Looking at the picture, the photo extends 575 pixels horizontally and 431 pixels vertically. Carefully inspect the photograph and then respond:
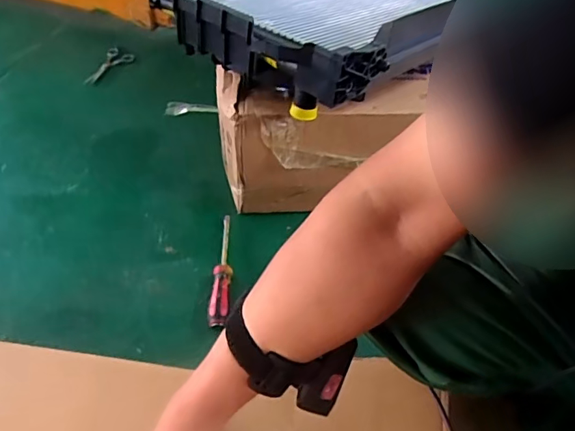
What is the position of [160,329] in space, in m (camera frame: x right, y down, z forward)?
(-0.181, 0.164, 0.704)

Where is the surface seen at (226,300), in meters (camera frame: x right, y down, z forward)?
(-0.088, 0.123, 0.705)

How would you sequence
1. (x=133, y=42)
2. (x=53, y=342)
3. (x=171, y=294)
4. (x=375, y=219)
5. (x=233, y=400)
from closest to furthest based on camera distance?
(x=375, y=219) < (x=233, y=400) < (x=53, y=342) < (x=171, y=294) < (x=133, y=42)

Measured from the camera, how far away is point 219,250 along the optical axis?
2.672 ft

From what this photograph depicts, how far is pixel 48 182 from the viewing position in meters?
0.868

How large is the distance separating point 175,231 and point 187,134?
230 mm

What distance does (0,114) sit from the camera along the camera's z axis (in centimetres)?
95.3

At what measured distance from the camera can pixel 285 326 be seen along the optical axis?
33.7cm

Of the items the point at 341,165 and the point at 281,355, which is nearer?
the point at 281,355

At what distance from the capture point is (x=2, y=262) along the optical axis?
750 mm

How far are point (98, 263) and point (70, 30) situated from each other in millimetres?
674

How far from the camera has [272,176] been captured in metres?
0.793

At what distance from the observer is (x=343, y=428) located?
0.476m

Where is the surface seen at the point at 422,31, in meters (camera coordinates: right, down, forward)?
(0.198, -0.270, 0.693)

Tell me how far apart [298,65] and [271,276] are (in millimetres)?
366

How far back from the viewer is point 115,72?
111.2 centimetres

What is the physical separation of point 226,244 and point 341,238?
0.495 m

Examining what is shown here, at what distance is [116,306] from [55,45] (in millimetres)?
718

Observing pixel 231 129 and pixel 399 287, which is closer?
pixel 399 287

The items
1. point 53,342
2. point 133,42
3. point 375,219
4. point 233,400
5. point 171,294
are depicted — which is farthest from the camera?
point 133,42

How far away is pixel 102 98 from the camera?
104.7cm

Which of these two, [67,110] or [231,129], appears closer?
[231,129]

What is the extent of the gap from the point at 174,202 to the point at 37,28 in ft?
2.114
